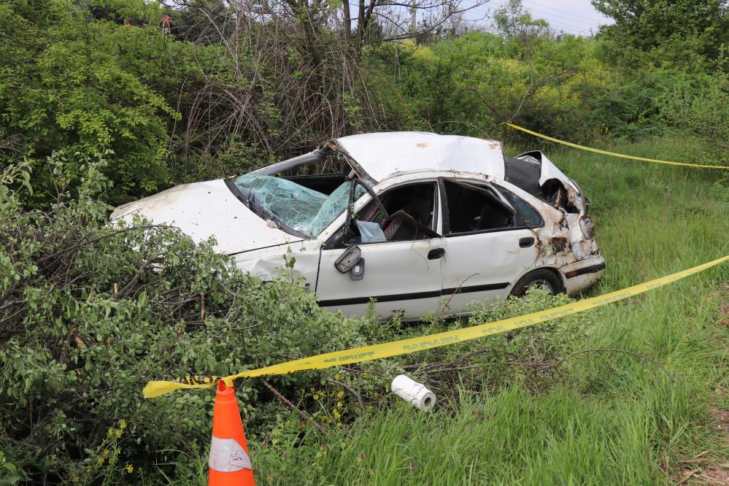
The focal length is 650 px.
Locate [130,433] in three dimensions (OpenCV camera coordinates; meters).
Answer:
(-1.05, 0.86, 2.91)

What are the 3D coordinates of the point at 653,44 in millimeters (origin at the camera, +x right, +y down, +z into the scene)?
(6863, -4705, 15352)

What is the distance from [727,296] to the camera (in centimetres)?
538

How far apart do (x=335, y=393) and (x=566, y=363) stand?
5.11 feet

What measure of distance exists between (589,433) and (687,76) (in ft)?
38.1

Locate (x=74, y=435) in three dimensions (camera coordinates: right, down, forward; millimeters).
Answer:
(-1313, 871, 2930)

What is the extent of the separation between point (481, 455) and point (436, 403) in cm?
68

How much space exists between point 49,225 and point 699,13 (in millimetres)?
15778

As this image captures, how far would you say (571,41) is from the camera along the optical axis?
1897cm

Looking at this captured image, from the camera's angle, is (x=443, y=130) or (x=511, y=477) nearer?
(x=511, y=477)

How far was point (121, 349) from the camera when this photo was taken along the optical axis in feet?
9.62

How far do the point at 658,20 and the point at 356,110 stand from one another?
34.6 ft

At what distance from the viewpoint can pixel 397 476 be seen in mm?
2844

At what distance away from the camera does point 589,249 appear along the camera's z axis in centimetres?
611

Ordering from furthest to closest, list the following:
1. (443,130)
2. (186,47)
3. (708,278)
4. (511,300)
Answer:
1. (443,130)
2. (186,47)
3. (708,278)
4. (511,300)

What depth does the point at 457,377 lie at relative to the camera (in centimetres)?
401

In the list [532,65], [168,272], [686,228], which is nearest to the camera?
[168,272]

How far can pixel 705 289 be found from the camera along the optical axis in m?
5.49

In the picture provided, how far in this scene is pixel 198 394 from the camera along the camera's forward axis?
3156 mm

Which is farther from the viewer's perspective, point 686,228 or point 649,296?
point 686,228

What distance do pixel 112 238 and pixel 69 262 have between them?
0.30 meters

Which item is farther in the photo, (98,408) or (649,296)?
(649,296)

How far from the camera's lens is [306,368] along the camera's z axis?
9.96 feet
